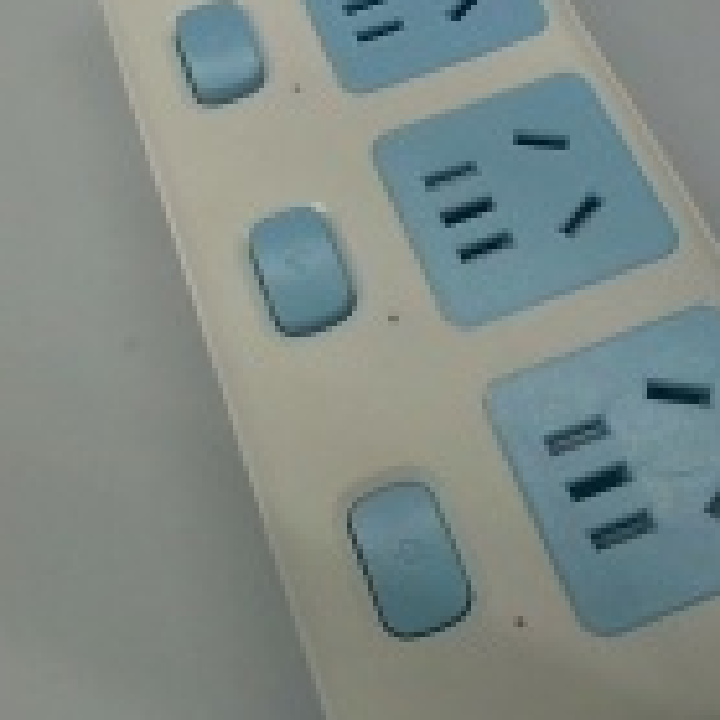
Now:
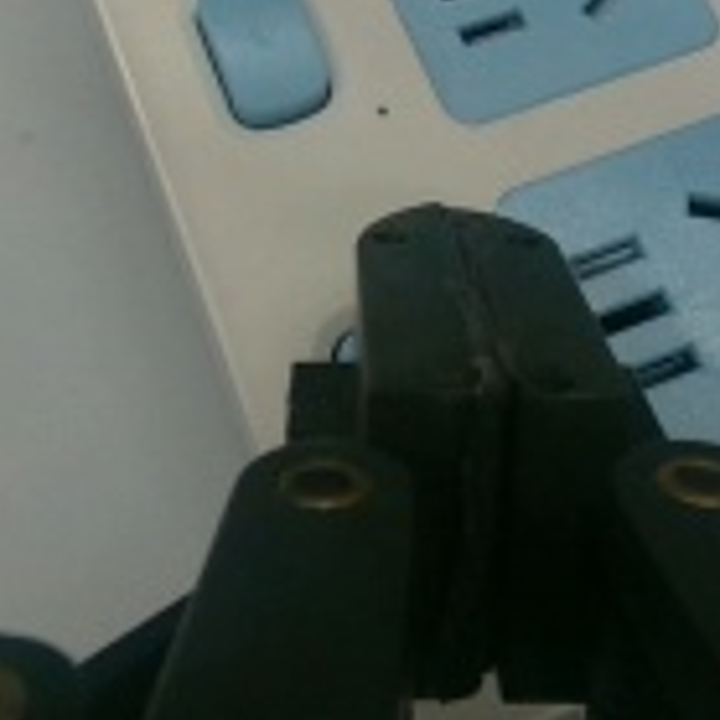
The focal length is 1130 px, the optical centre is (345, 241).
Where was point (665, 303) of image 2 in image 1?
[627, 473]
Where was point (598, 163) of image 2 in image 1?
[571, 356]
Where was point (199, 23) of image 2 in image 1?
[251, 252]
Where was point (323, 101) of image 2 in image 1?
[347, 311]
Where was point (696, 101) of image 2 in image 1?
[657, 301]
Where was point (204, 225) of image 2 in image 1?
[250, 413]
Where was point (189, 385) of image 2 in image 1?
[253, 549]
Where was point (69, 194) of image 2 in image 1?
[162, 389]
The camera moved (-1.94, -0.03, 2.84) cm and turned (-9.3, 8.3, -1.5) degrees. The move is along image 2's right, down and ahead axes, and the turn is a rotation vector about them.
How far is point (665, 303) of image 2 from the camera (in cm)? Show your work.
Match in image 1: (627, 473)
Lens distortion: small
With the camera's turn undone = (627, 473) rotated by (9.3, -8.3, 1.5) degrees = (450, 288)
Shift in x = 450 - 665 = -215 px
Pixels from centre = 450 - 345 = 105 px
Depth = (focal length * move right - pixels from centre * move ahead) / shift = (1130 * (-1.94) - 105 * 2.84) / (-215) = (-2192.2 - 298.2) / (-215) = -2490.4 / (-215) = 11.6 cm
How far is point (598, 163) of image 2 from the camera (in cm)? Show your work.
Match in image 1: (571, 356)
Lens distortion: small
With the camera's turn undone = (571, 356) rotated by (9.3, -8.3, 1.5) degrees = (403, 175)
Shift in x = 403 - 598 = -195 px
Pixels from centre = 403 - 345 = 58 px
Depth = (focal length * move right - pixels from centre * move ahead) / shift = (1130 * (-1.94) - 58 * 2.84) / (-195) = (-2192.2 - 164.72) / (-195) = -2356.92 / (-195) = 12.1 cm
